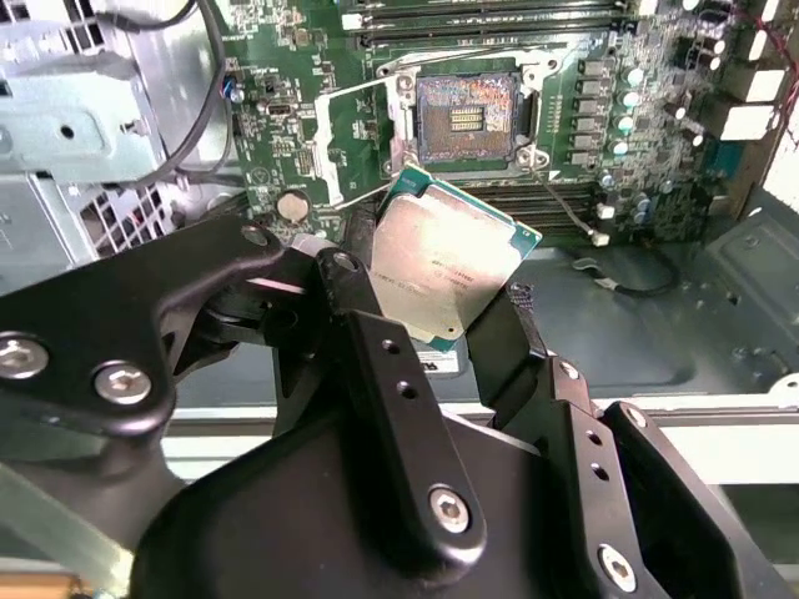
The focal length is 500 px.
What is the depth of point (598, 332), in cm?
27.7
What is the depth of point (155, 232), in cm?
32.7
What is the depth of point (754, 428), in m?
0.224
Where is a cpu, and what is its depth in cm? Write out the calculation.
Position in the image: (448, 267)
Edges: (375, 228), (495, 295)
Size in the image = √((495 - 375)² + (295 - 228)²) = 137 px
Physical size ≈ 4.2 cm
Depth = focal length · physical size / size in the image = 500 · 4.2 / 137 = 15.3 cm
